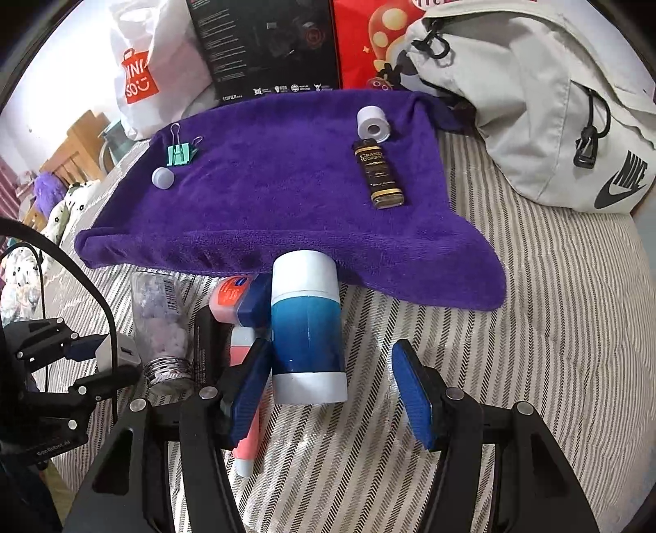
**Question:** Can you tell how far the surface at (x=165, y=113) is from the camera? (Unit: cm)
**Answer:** 28.2 centimetres.

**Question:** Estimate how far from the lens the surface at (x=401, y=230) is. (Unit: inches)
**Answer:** 6.3 inches.

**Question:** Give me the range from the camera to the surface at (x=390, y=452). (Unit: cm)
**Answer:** 10.6 centimetres.

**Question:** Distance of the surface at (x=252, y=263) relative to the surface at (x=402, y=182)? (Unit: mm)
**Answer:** 126 millimetres.

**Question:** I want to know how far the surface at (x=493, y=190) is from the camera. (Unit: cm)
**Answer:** 18.0 centimetres.

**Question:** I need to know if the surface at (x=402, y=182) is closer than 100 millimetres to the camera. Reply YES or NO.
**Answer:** NO.

